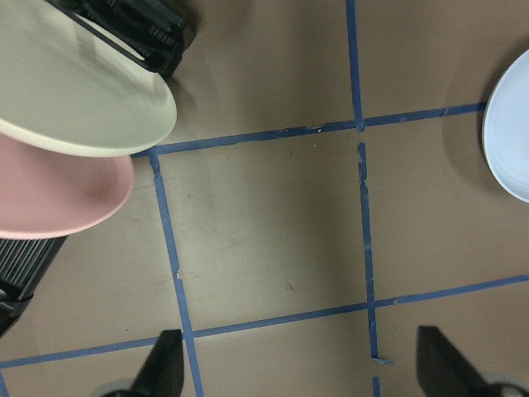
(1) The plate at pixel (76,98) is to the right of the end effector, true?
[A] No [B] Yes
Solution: A
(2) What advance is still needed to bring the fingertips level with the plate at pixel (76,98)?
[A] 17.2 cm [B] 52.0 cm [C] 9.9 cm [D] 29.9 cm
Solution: A
